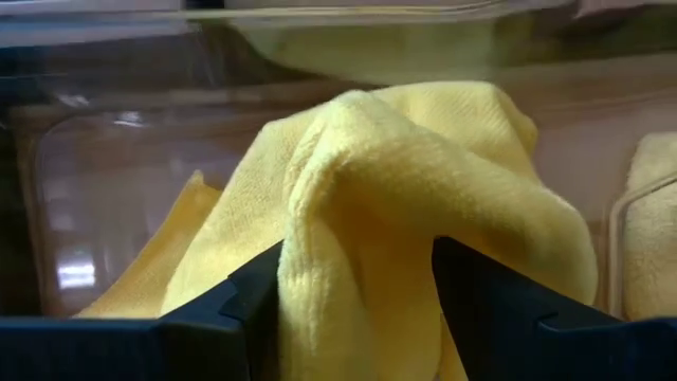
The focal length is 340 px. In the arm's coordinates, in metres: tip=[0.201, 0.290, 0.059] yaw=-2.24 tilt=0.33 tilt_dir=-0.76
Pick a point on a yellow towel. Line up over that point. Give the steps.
Yellow towel: pixel (370, 212)
Where the gripper would land: (372, 253)
Offset right in the image: about -0.003 m
Offset up in the image: about 0.015 m
Image right, in the arm's axes = (cos(yaw), sin(yaw)) = (cos(-2.24), sin(-2.24)) = (-0.620, -0.784)
Image up, in the arm's axes = (-sin(yaw), cos(yaw)) = (0.784, -0.620)
Move = offset right * image right + offset up * image up = -0.003 * (-0.620, -0.784) + 0.015 * (0.784, -0.620) = (0.014, -0.007) m
New position = tip + move = (0.201, 0.290) + (0.014, -0.007) = (0.215, 0.283) m
Length of the move = sqrt(0.014^2 + (-0.007)^2) = 0.016 m
Lined up already (within 0.02 m)? 0.016 < 0.02, so yes
